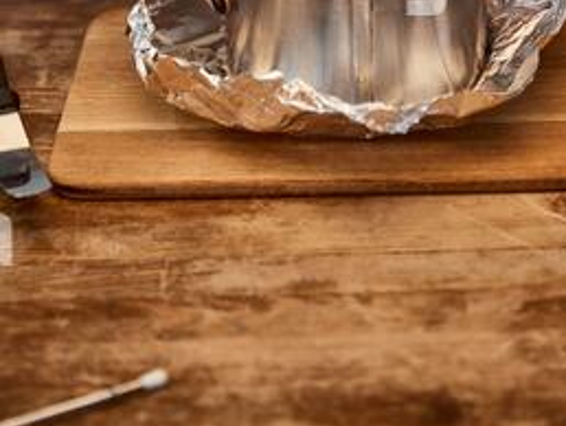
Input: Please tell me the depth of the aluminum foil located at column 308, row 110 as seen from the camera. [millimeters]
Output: Roughly 1372mm from the viewpoint.
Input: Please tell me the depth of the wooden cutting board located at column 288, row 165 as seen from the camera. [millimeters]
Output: Roughly 1386mm from the viewpoint.
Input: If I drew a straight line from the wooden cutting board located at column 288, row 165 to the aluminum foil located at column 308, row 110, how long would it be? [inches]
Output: Roughly 1.6in in a straight line.
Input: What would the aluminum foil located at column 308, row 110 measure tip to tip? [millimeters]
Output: Roughly 271mm.
